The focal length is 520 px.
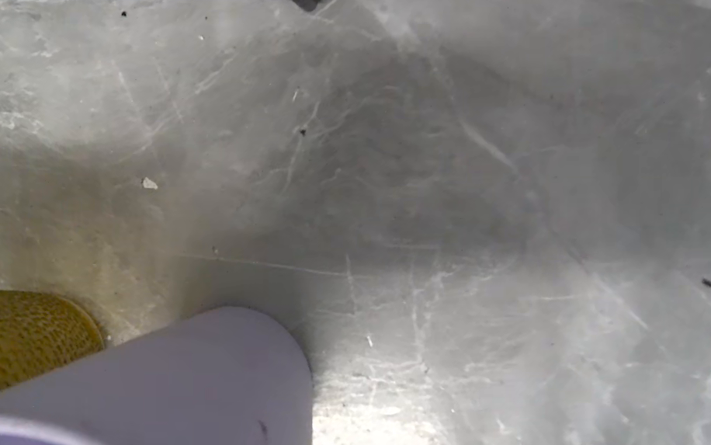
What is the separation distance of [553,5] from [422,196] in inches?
2.67

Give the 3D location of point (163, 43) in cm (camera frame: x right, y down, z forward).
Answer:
(-7.0, -6.1, 18.7)

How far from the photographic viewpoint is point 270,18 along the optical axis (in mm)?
186

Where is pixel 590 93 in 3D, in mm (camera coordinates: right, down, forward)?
(73, -38, 186)

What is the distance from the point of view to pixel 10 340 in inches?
5.58

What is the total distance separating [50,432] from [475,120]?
158 millimetres

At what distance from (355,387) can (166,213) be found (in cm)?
9.5

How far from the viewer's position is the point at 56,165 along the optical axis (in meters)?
0.19

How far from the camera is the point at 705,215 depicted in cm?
18.8

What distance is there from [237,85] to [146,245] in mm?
66

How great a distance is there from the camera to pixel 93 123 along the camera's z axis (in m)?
0.19

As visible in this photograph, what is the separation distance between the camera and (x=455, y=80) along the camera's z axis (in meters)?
0.19

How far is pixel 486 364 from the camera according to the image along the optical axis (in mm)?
193

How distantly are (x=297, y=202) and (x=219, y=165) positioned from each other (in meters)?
0.03

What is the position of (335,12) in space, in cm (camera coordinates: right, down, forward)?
(-0.8, -6.6, 18.6)

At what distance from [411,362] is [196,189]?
0.327 ft

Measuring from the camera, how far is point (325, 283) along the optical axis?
0.631 feet

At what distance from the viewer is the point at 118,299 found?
0.20 m
